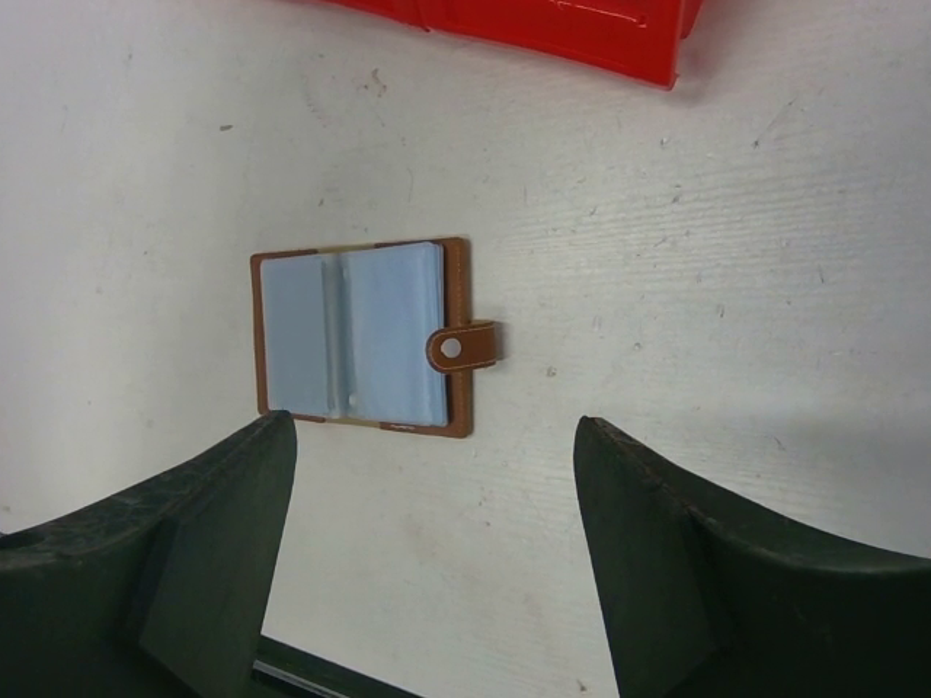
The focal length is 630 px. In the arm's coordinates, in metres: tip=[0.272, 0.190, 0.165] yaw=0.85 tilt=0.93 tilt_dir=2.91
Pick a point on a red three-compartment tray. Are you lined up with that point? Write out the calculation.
Red three-compartment tray: at (618, 35)
Going straight down, the gripper lands at: (631, 362)
Offset right in the image ≈ 0.004 m
Offset up in the image ≈ 0.129 m
Image right, in the arm's axes = (cos(yaw), sin(yaw)) = (cos(0.85), sin(0.85)) = (0.660, 0.751)
Image up, in the arm's axes = (-sin(yaw), cos(yaw)) = (-0.751, 0.660)
Move = offset right × image right + offset up × image up = 0.004 × (0.660, 0.751) + 0.129 × (-0.751, 0.660) = (-0.094, 0.088) m
Goal = tip + move = (0.272, 0.190) + (-0.094, 0.088) = (0.178, 0.278) m
Distance to move = √((-0.094)² + 0.088²) = 0.129 m
Lined up (within 0.02 m)? 0.129 ≥ 0.02, so no
